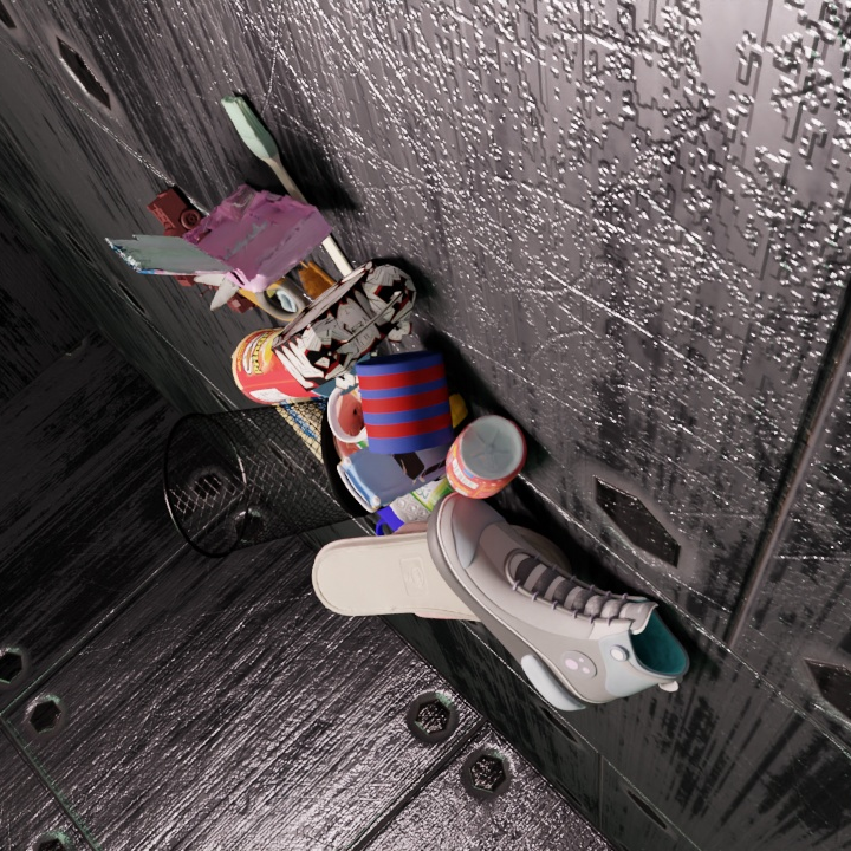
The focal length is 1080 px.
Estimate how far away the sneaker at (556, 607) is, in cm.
100.1
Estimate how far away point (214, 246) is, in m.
0.890
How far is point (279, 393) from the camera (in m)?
1.408
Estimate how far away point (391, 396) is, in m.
0.899
